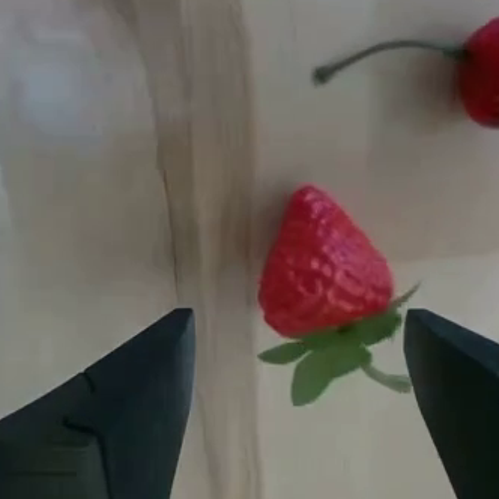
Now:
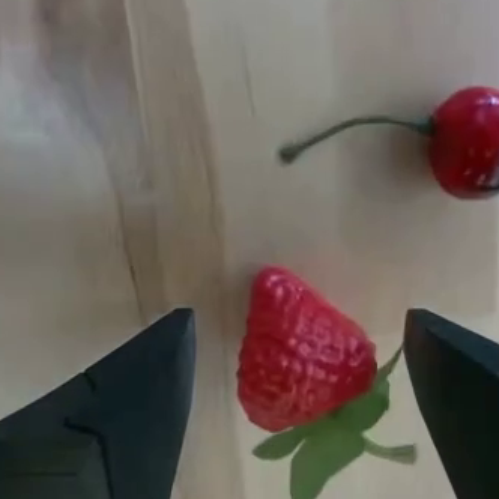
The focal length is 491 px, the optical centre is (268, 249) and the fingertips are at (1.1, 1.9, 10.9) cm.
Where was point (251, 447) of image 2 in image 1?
[261, 351]
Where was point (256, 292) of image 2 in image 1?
[292, 204]
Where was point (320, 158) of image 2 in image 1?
[354, 79]
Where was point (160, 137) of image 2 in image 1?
[199, 45]
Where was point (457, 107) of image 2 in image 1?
[491, 34]
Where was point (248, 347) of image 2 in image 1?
[277, 256]
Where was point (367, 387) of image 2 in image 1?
[382, 308]
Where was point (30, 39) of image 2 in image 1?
out of view
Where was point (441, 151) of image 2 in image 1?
[471, 78]
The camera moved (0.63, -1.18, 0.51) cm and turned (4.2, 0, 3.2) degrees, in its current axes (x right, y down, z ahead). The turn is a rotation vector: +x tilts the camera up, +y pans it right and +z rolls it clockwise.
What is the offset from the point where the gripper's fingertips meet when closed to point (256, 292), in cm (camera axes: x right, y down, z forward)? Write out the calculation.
In image 1: (292, 204)
Lens distortion: small
Corrected for the turn = (292, 204) rotated by (-4.2, 0, -3.2) degrees = (290, 239)
Parallax in y = 239 − 292 = -53 px
Pixels from centre = 239 − 249 = -10 px
Depth = (focal length × move down − pixels from centre × move ahead) / parallax = (491 × (-1.18) − (-10) × 0.51) / (-53) = (-579.38 − (-5.1)) / (-53) = -574.28 / (-53) = 10.8 cm
Right of the camera = (x − centre x) × depth / focal length = (256 − 268) × 10.8 / 491 = -0.3 cm
Down from the camera = (y − centre y) × depth / focal length = (292 − 249) × 10.8 / 491 = 0.9 cm
Offset = (right, down, depth) − fingertips = (-0.3, 0.9, 10.8) − (1.1, 1.9, 10.9) = (-1.4, -1.0, -0.1) cm
If I closed now, would that point be between the fingertips? yes
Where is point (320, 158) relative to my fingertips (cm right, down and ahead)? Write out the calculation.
In image 1: (354, 79)
Lens distortion: small
Corrected for the turn = (354, 79) rotated by (-4.2, 0, -3.2) degrees = (344, 114)
Parallax in y = 114 − 158 = -44 px
Pixels from centre = 114 − 249 = -135 px
Depth = (focal length × move down − pixels from centre × move ahead) / parallax = (491 × (-1.18) − (-135) × 0.51) / (-44) = (-579.38 − (-68.85)) / (-44) = -510.53 / (-44) = 11.6 cm
Right of the camera = (x − centre x) × depth / focal length = (320 − 268) × 11.6 / 491 = 1.2 cm
Down from the camera = (y − centre y) × depth / focal length = (158 − 249) × 11.6 / 491 = -2.1 cm
Offset = (right, down, depth) − fingertips = (1.2, -2.1, 11.6) − (1.1, 1.9, 10.9) = (0.1, -4.0, 0.7) cm
If I closed now, would that point be between the fingertips? no
